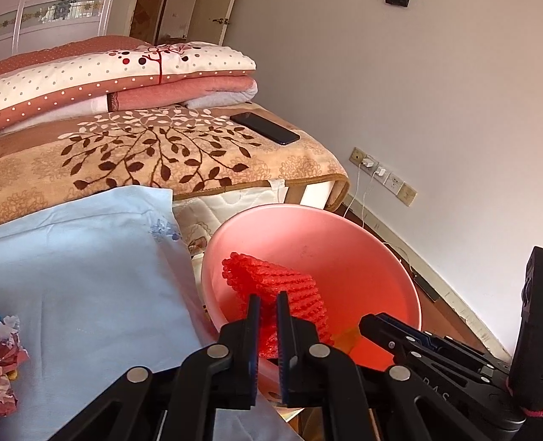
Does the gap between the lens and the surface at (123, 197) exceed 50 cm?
no
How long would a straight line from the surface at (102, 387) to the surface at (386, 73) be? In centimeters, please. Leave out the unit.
147.4
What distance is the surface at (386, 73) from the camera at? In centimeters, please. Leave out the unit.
108.3
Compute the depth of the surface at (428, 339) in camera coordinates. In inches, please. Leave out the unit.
6.0
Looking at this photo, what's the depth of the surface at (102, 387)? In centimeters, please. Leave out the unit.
13.1
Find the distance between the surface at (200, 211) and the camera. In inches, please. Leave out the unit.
17.2
